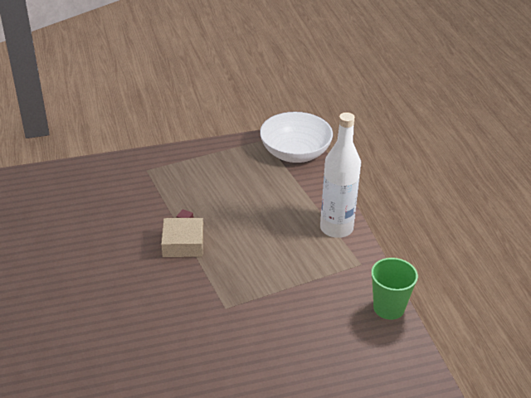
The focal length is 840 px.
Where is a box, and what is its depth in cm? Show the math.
Position in the image: (182, 237)
Endpoints: (162, 237), (202, 237)
Apparent span = 202 - 162 = 40 px
Actual span ≈ 8.8 cm
Distance = focal length × actual span / apparent span = 840 × 8.8 / 40 = 184.8 cm
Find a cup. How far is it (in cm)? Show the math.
Position in the image: (395, 279)
Endpoints: (394, 258), (394, 318)
Apparent span = 318 - 258 = 60 px
Actual span ≈ 12.2 cm
Distance = focal length × actual span / apparent span = 840 × 12.2 / 60 = 170.8 cm
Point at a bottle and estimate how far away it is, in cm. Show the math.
Position in the image: (340, 182)
Endpoints: (324, 173), (358, 177)
Apparent span = √((358 - 324)² + (177 - 173)²) = 34 px
Actual span ≈ 7.2 cm
Distance = focal length × actual span / apparent span = 840 × 7.2 / 34 = 177.9 cm
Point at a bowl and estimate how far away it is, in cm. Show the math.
Position in the image: (296, 136)
Endpoints: (261, 137), (331, 137)
Apparent span = 331 - 261 = 70 px
Actual span ≈ 17.6 cm
Distance = focal length × actual span / apparent span = 840 × 17.6 / 70 = 211.2 cm
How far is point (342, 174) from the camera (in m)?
1.775
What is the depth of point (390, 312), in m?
1.685
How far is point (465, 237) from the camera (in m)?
3.067
